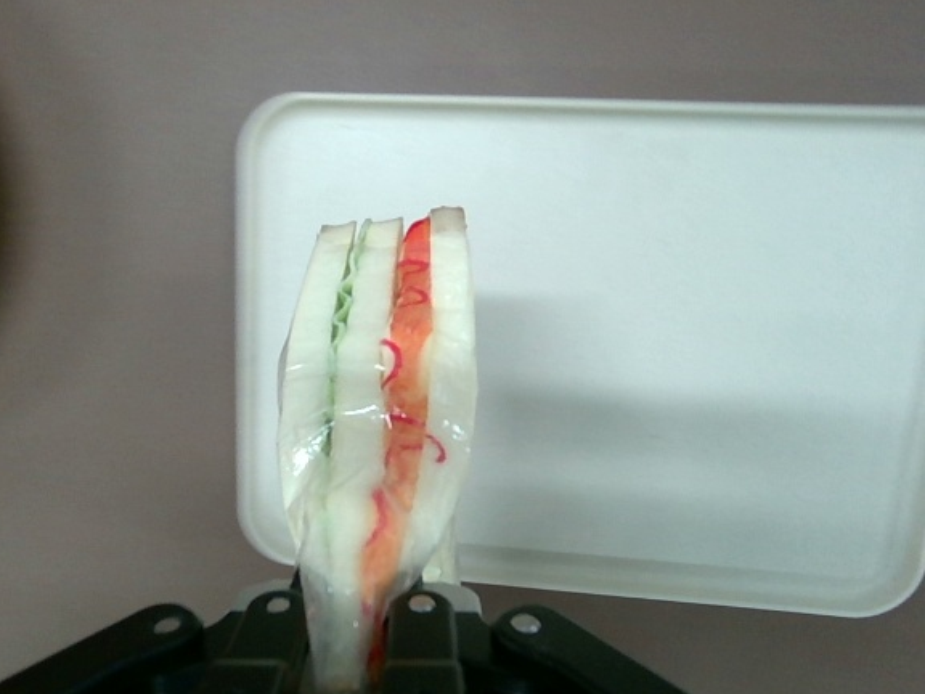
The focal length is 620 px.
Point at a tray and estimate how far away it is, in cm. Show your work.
Location: (702, 283)
Edge pixels: (574, 591), (586, 102)
Apparent size = sqrt((586 - 574)**2 + (591 - 102)**2) = 489 px
Physical size ~ 27.0 cm
Distance from the camera = focal length * physical size / apparent size = 620 * 27.0 / 489 = 34.2 cm
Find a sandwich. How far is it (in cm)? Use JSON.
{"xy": [381, 429], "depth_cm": 13.6}
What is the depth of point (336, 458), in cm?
13.3
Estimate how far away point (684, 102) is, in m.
0.315
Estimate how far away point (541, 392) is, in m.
0.345
